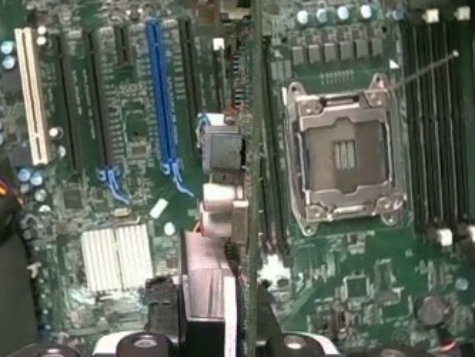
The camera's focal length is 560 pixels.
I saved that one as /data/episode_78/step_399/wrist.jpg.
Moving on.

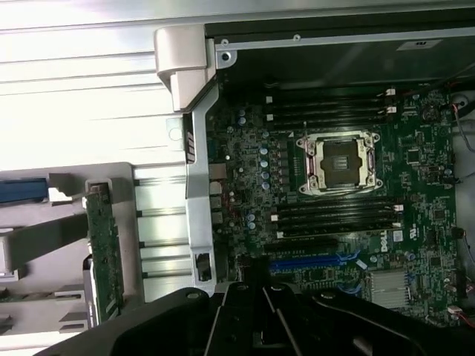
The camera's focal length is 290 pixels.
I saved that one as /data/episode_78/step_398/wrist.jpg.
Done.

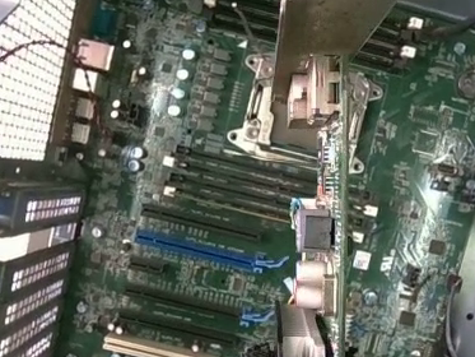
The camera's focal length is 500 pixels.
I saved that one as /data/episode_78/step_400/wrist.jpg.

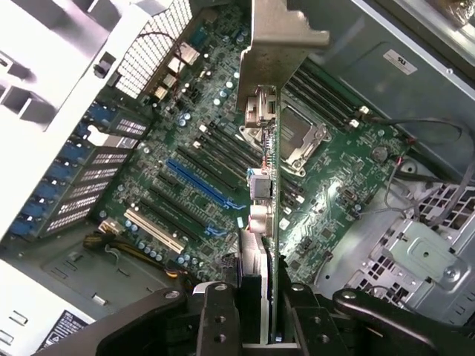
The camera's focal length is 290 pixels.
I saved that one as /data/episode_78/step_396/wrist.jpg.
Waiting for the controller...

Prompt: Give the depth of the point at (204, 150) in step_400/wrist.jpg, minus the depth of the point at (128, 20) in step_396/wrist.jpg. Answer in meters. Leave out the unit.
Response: 0.16

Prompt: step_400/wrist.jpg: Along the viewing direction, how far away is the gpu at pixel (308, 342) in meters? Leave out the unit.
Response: 0.12

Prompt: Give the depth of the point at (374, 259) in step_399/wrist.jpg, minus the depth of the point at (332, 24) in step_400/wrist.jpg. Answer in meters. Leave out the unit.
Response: 0.30

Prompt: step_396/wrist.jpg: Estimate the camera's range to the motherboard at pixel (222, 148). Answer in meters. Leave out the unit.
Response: 0.37

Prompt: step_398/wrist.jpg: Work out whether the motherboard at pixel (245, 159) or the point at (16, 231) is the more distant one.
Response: motherboard at pixel (245, 159)

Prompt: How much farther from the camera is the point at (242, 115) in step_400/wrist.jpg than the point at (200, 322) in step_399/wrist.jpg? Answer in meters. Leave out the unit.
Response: 0.26

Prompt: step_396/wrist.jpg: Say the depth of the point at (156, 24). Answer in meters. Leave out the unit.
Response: 0.26

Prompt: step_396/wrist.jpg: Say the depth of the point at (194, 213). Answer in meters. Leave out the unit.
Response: 0.38

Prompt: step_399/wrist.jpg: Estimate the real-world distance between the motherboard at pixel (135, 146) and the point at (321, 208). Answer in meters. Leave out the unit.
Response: 0.13

